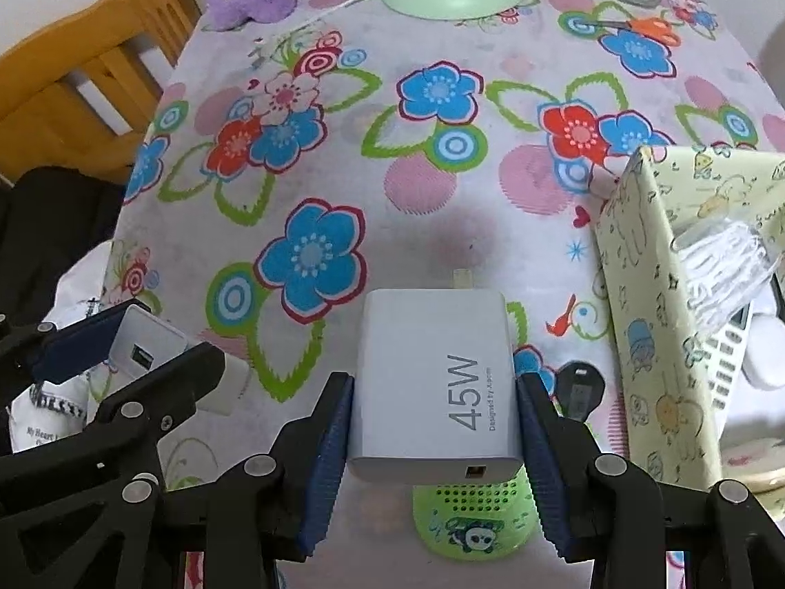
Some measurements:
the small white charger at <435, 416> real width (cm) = 4.3
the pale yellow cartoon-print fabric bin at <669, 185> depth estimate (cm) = 21.4
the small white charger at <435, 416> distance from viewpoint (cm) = 10.7
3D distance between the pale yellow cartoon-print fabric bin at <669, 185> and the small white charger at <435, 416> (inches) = 7.7
